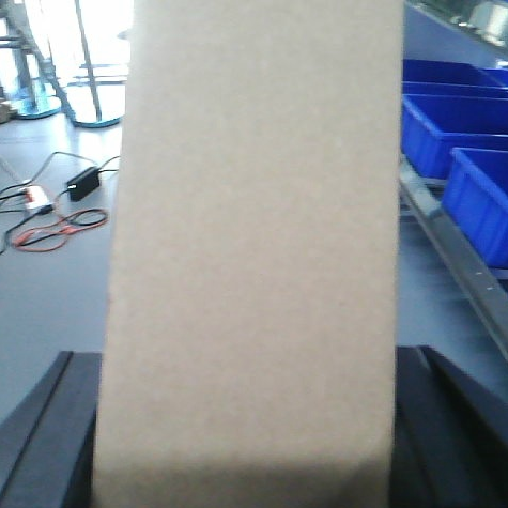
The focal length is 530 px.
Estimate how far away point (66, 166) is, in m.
2.65
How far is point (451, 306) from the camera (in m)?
1.66
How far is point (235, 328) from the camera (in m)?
0.08
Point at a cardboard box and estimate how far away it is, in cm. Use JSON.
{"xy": [255, 214], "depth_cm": 8.1}
